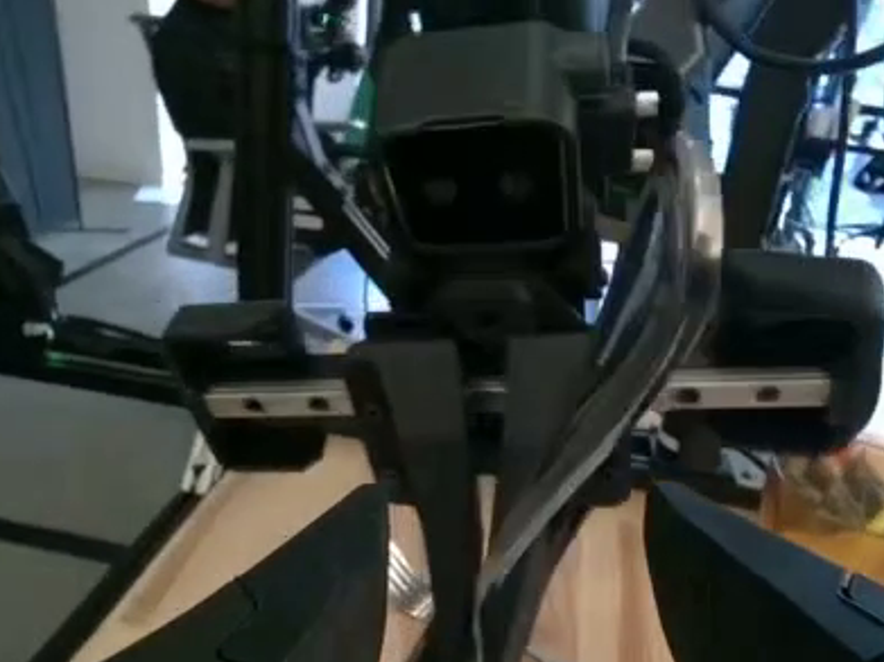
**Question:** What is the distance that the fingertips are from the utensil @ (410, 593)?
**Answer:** 37.3 cm.

